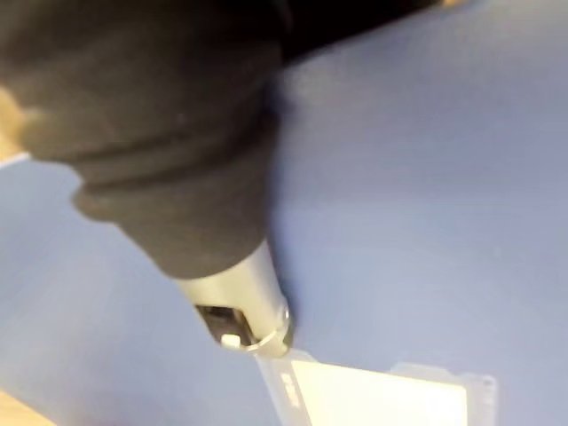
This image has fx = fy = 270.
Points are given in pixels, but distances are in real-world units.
A straight line from the spot at x=186, y=257 to the spot at x=460, y=200 would be 10.2 centimeters long.
The distance from the spot at x=503, y=192 to the spot at x=168, y=82 is 11.2 centimeters.
The spot at x=254, y=286 lies at a distance from the spot at x=403, y=208 of about 6.6 centimeters.
In this image, the depth of the spot at x=200, y=306 is roughly 11.6 centimeters.
